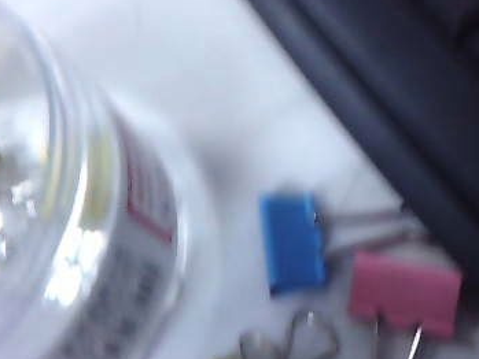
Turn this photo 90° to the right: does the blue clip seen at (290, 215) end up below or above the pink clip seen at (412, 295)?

above

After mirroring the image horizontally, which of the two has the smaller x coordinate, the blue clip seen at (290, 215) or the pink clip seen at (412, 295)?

the pink clip

